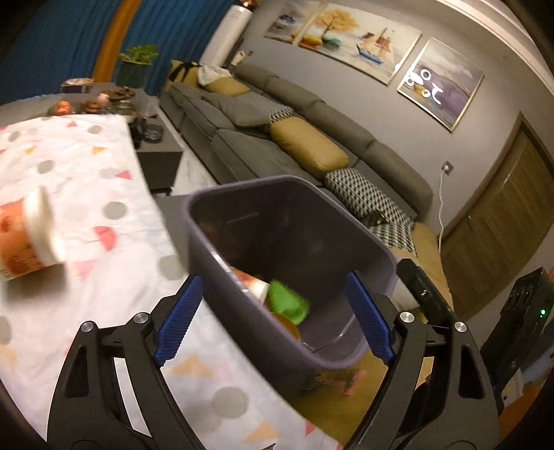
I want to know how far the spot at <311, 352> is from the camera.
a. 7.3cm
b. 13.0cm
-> b
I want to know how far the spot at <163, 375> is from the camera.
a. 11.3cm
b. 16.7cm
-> a
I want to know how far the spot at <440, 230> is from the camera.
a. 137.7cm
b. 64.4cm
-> a
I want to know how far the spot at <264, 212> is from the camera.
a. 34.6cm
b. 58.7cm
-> a
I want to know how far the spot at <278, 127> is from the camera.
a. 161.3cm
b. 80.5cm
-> a
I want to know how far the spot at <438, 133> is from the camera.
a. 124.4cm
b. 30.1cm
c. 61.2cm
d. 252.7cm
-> a
